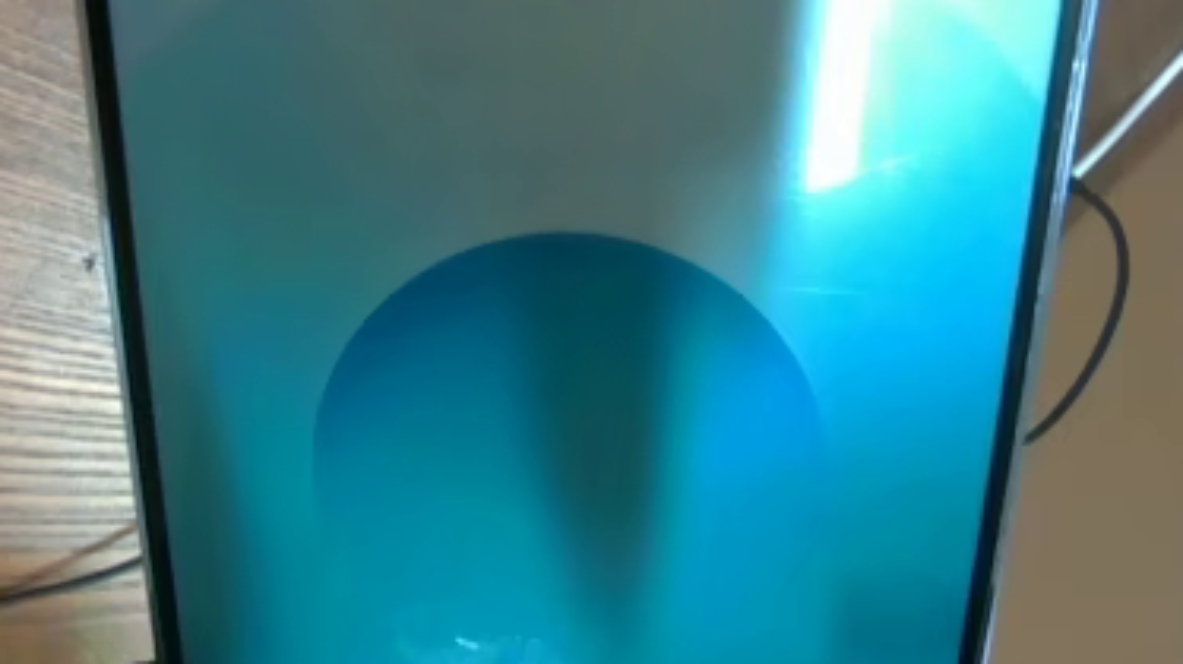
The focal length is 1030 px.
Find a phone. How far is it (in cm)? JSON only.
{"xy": [583, 121], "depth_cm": 7.5}
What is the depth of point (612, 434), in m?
0.083
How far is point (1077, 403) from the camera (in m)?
0.744
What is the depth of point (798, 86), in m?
0.074
